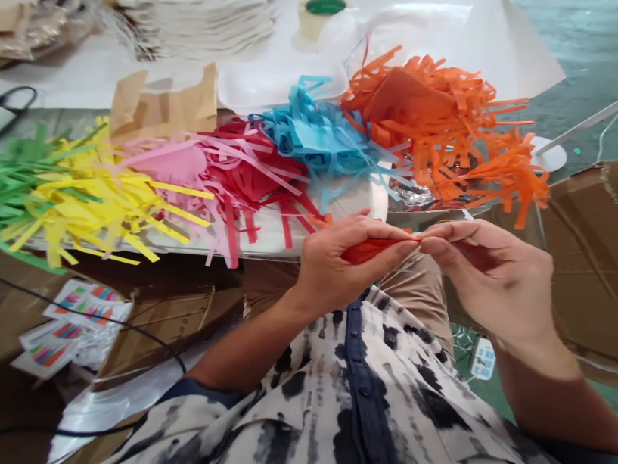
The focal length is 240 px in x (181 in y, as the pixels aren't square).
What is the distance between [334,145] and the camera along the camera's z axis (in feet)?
1.07

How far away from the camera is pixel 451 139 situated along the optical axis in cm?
35.2

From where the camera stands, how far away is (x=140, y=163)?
0.34 metres

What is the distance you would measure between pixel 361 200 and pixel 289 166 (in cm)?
12.6

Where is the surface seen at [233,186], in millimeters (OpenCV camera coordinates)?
(-104, -85, 330)

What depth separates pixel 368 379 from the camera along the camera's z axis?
27.8cm

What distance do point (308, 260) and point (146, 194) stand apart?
1.008 feet

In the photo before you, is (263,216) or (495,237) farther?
(263,216)

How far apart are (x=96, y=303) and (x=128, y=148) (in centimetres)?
81.8

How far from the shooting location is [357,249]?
7.93 inches

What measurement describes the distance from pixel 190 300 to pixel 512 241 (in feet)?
2.15

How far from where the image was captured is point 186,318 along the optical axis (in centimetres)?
61.1

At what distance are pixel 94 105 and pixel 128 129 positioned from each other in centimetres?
15.6

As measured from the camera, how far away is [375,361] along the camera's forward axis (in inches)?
13.63

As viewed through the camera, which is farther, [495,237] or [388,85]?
[388,85]

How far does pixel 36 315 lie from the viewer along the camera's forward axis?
0.90 m

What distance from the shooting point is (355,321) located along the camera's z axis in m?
0.45

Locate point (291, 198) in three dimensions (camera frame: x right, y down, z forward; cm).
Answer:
(-2.6, -6.7, 35.6)

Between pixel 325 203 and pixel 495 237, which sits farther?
pixel 325 203

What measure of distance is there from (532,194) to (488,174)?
74mm

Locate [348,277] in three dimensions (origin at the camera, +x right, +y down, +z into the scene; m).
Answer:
(0.033, 0.050, 0.199)
